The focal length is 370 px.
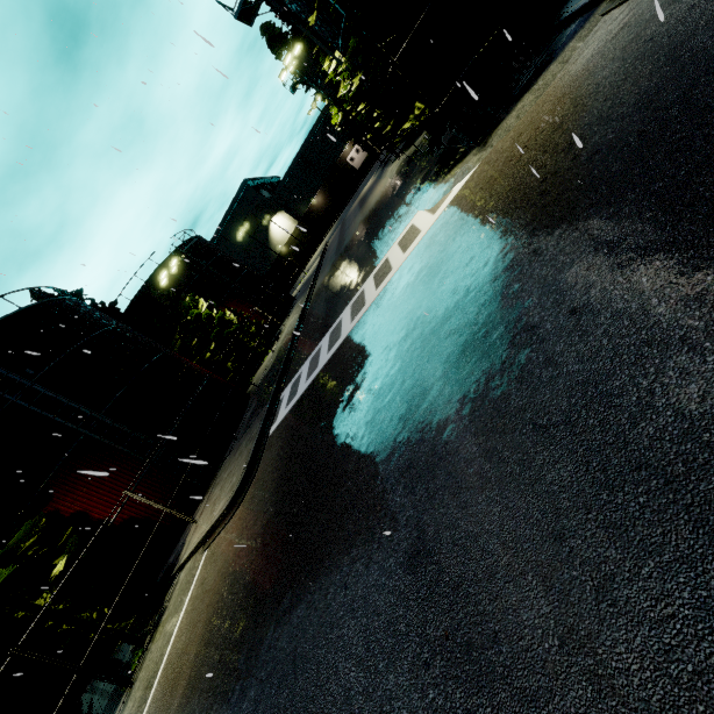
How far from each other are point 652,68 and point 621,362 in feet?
16.2

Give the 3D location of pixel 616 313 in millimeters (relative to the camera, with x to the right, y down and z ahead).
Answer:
(2385, -407, 3363)

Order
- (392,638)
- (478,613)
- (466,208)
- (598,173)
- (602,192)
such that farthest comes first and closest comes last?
(466,208), (598,173), (602,192), (392,638), (478,613)

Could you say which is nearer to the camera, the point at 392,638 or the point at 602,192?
the point at 392,638

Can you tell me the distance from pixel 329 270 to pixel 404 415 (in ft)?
78.0

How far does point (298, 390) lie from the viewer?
13721 millimetres

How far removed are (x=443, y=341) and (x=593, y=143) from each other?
11.7ft

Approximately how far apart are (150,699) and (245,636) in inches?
198

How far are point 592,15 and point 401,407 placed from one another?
32.2 ft

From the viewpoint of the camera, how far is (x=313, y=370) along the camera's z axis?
13356 mm

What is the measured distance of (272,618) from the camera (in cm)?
586

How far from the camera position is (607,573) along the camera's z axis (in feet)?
7.72

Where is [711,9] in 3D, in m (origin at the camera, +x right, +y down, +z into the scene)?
(4.54, -4.45, 4.62)

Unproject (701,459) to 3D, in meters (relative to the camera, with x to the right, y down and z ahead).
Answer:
(2.11, 0.62, 2.24)

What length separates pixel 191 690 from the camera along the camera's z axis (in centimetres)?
707

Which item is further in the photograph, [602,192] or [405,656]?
[602,192]

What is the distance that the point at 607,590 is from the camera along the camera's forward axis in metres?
2.31

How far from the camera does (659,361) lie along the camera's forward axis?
9.15ft

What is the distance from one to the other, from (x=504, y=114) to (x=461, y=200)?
9.49 ft

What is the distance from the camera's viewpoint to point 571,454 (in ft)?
9.86

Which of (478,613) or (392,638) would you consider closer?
(478,613)

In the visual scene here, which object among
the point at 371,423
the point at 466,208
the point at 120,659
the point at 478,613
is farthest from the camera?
the point at 120,659

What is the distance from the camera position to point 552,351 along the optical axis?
3.79m
